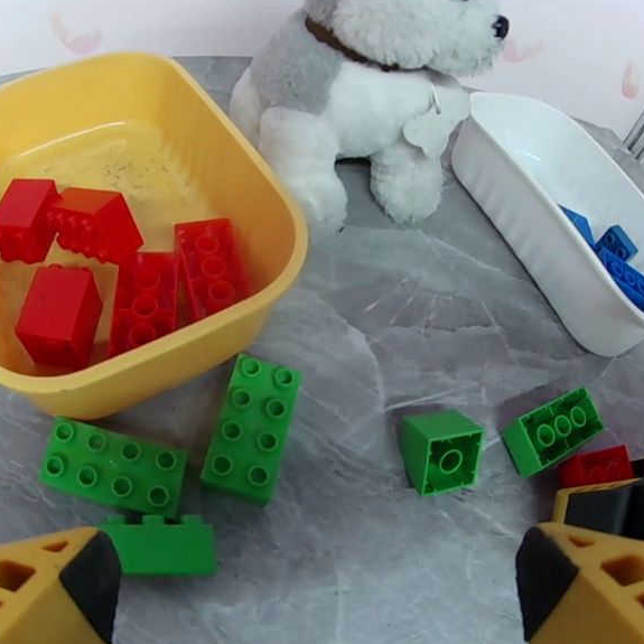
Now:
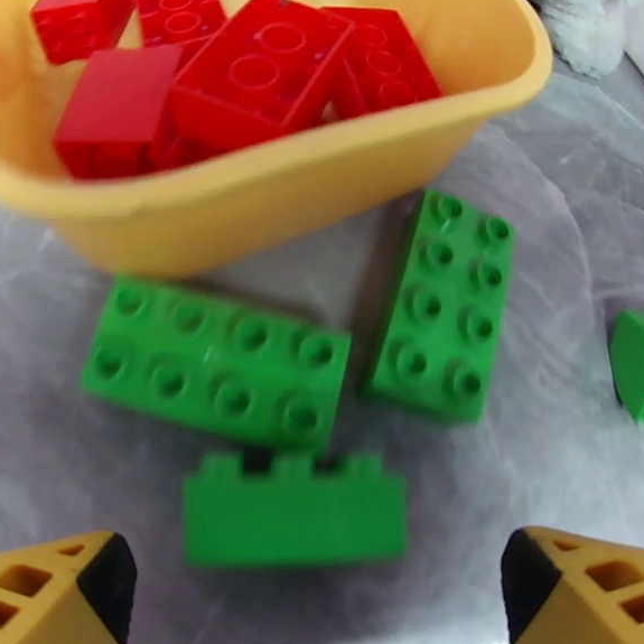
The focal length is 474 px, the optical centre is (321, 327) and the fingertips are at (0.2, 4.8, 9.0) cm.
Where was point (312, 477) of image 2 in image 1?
[161, 525]
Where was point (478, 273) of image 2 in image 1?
[267, 408]
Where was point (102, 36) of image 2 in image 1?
[35, 250]
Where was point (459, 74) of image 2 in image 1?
[267, 265]
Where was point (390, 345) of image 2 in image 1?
[209, 455]
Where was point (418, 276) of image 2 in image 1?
[227, 412]
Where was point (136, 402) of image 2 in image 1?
[70, 489]
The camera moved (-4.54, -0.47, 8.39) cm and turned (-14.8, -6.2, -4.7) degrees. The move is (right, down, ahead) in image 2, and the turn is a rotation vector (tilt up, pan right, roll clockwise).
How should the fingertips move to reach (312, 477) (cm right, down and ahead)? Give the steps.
Match in image 1: (161, 525)
Lens distortion: too large to triangulate
Depth by eye ≈ 9.7 cm
Right of the camera = (x - centre x) * depth / focal length = (312 - 321) * 9.7 / 474 = -0.2 cm
Down from the camera = (y - centre y) * depth / focal length = (477 - 327) * 9.7 / 474 = 3.1 cm
Offset = (right, down, depth) - fingertips = (-0.2, 3.1, 9.7) - (0.2, 4.8, 9.0) = (-0.4, -1.7, 0.7) cm
Between the fingers? maybe
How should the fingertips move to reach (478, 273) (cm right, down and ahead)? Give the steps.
Match in image 1: (267, 408)
Lens distortion: small
With the camera's turn undone = (267, 408) rotated by (14.8, 6.2, 4.7) degrees = (318, 282)
Parallax in x = 318 - 478 = -160 px
Pixels from centre = 318 - 321 = -3 px
Depth = (focal length * move right - pixels from centre * move ahead) / parallax = (474 * (-4.54) - (-3) * 8.39) / (-160) = (-2151.96 - (-25.17)) / (-160) = -2126.79 / (-160) = 13.3 cm
Right of the camera ≈ 4.6 cm
Down from the camera ≈ -1.6 cm
Offset = (right, down, depth) - fingertips = (4.6, -1.6, 13.3) - (0.2, 4.8, 9.0) = (4.4, -6.4, 4.3) cm
Between the fingers? no
